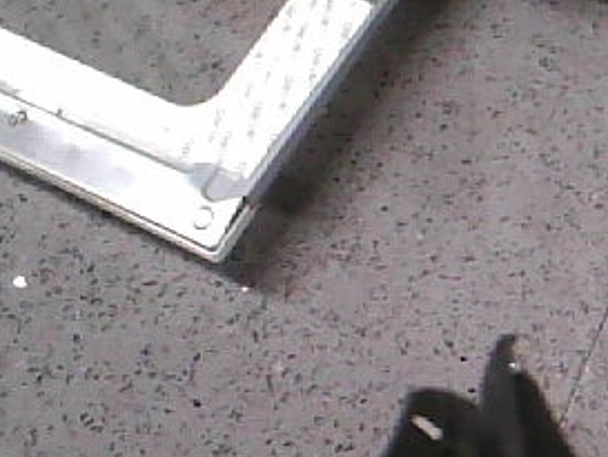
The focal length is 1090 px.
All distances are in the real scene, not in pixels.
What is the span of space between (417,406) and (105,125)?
0.263m

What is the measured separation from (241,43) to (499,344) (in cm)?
15.5

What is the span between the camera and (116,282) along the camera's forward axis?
36.6 cm

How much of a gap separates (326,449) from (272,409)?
21 mm

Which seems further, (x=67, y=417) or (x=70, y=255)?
(x=70, y=255)

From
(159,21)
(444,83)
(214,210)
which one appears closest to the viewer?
(214,210)

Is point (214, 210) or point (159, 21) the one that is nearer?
point (214, 210)

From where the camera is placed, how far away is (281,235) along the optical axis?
1.198ft

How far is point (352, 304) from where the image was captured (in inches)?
13.71

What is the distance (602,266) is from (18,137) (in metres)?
0.188

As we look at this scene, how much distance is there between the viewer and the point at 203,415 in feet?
1.112

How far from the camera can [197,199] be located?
33.5cm

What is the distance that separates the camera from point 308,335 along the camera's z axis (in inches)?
13.60

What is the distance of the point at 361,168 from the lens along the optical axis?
1.224ft

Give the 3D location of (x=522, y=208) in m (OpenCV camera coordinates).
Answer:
(0.072, -0.006, 0.355)

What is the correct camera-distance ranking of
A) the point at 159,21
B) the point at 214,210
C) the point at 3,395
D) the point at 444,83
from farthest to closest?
the point at 159,21 > the point at 444,83 > the point at 3,395 > the point at 214,210

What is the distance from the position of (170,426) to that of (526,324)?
11.1 cm

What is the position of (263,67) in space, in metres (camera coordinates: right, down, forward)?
(-0.013, -0.051, 0.354)

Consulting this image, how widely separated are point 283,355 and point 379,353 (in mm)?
29

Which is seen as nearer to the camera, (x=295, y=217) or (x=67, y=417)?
(x=67, y=417)

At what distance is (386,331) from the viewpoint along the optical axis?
0.341 m

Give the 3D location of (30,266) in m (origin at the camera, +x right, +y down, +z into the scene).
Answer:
(-0.088, 0.012, 0.374)

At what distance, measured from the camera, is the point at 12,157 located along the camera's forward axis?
356mm
